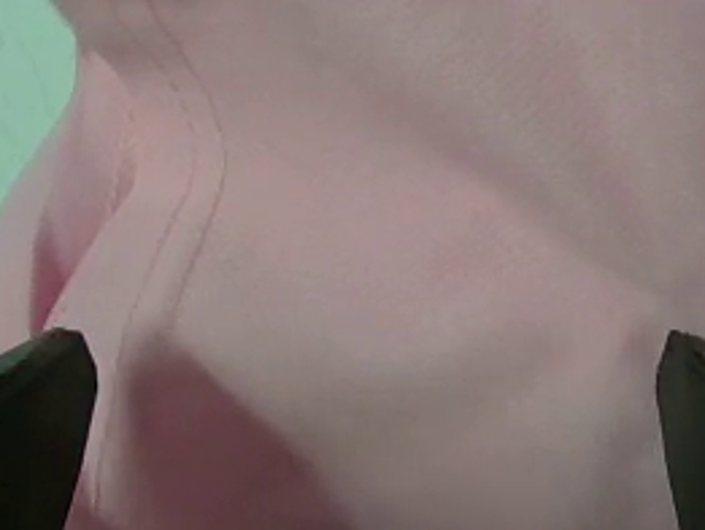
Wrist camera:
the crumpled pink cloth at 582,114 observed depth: 0.146 metres
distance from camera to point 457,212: 0.158 metres
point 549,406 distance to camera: 0.151 metres
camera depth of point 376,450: 0.164 metres
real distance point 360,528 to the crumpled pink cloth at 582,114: 0.072 metres
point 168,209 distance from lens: 0.180 metres
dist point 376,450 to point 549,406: 0.029 metres
